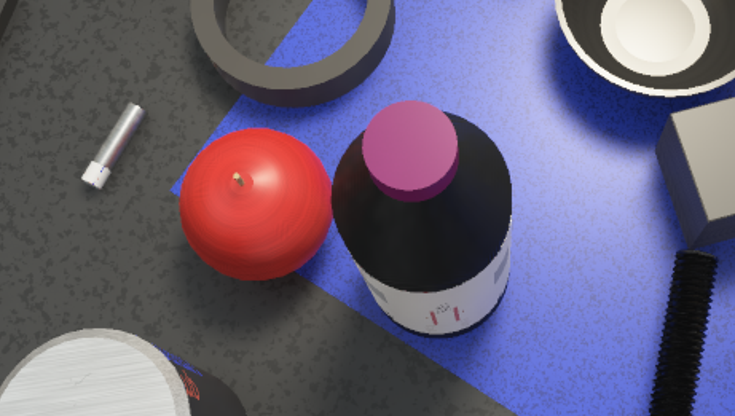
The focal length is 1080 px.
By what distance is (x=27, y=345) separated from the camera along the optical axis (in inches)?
20.44

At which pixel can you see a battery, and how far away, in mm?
[113,145], 531 mm

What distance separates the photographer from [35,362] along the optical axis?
401 mm

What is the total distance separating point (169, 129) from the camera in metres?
0.542

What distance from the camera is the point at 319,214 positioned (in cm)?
47.3

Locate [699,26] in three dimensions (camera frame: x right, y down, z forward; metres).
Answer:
(0.165, -0.090, 0.519)

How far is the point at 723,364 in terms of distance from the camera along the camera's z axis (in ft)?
1.566

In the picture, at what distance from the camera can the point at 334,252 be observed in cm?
51.3

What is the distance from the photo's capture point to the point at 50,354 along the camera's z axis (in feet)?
1.318

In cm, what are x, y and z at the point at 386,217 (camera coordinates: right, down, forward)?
(0.7, 0.3, 36.2)

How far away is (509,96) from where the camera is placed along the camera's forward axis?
525mm
